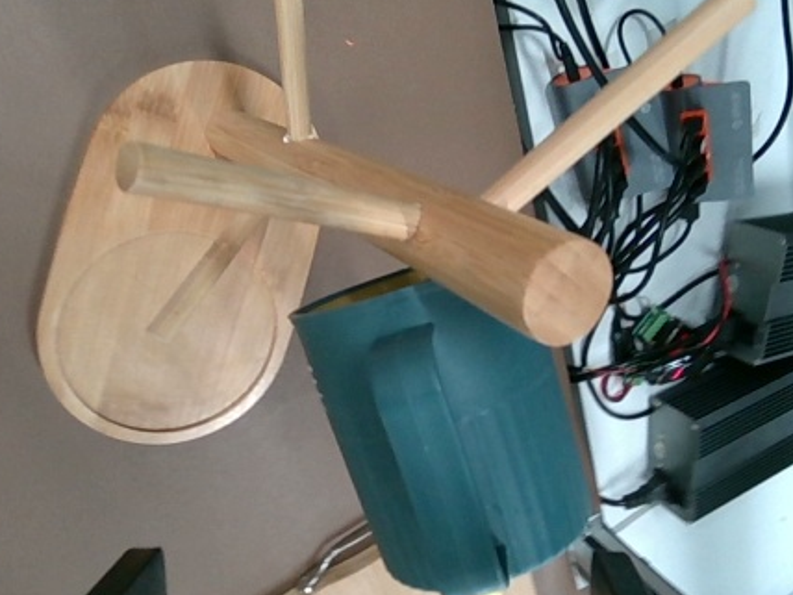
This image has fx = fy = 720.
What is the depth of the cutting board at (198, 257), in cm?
38.9
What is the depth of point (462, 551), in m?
0.208
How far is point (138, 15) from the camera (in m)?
0.351
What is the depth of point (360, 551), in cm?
53.8
